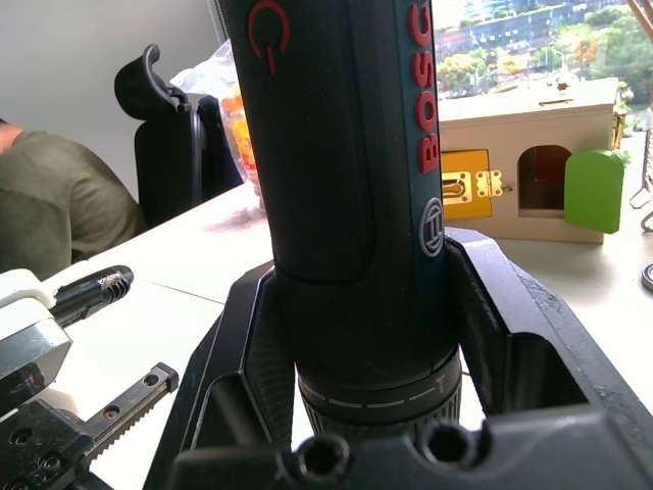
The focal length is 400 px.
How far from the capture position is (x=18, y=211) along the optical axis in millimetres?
752

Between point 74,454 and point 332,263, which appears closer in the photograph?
point 332,263

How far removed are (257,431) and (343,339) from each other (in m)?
0.022

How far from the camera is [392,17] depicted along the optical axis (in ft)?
0.194

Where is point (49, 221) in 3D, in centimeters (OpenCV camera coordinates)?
(-54.1, -4.5, 76.8)

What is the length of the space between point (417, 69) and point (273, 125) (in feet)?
0.080

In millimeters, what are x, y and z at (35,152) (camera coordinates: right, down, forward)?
(-587, -184, 792)

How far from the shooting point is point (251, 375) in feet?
0.207

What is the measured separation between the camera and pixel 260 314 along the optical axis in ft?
0.243

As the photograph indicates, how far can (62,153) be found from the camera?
822 mm

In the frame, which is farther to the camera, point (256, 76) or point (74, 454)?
point (74, 454)

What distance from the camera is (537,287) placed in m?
0.065

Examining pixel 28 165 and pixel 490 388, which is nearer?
pixel 490 388

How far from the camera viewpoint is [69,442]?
166mm

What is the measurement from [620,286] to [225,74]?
525 millimetres

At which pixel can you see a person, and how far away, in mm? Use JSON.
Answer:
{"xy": [52, 204], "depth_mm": 771}

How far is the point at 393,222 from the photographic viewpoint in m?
0.067

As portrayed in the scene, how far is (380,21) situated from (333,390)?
67mm
